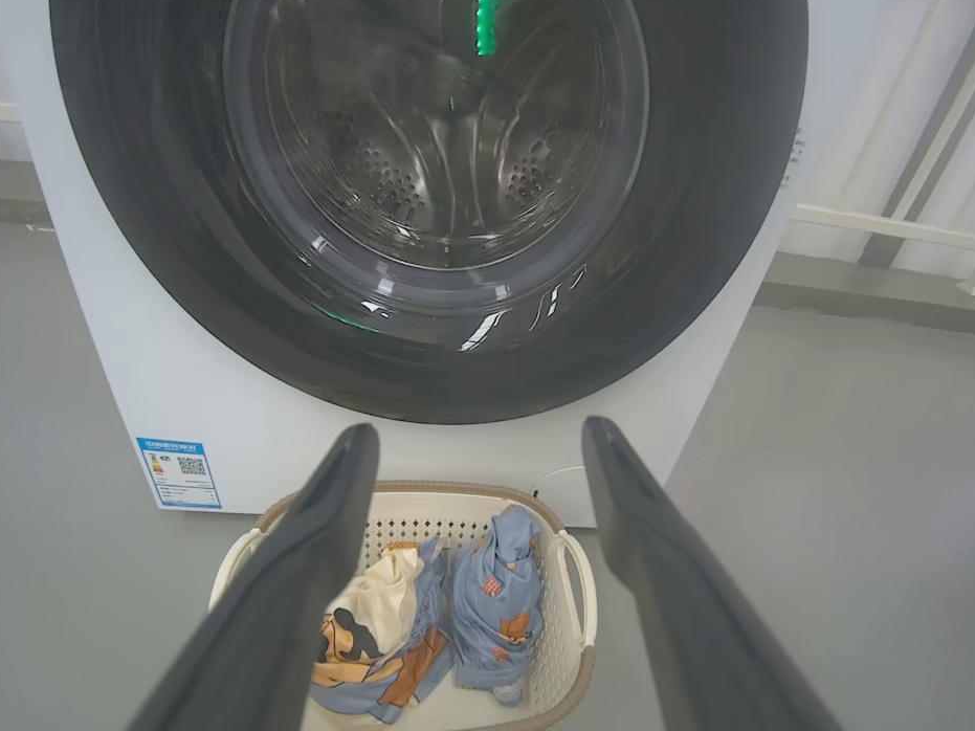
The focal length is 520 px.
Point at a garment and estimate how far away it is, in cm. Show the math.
Pixel: (492, 585)
Endpoints: (494, 517), (494, 692)
Size in the image = 692 - 517 = 175 px
True size ≈ 15.2 cm
Distance = focal length * true size / size in the image = 520 * 15.2 / 175 = 45.2 cm
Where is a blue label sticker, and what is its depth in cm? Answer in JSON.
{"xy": [176, 462], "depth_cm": 52.8}
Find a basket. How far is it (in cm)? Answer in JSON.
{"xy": [418, 509], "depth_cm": 51.9}
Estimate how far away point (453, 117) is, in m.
0.392
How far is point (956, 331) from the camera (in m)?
1.295
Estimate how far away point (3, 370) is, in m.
0.744
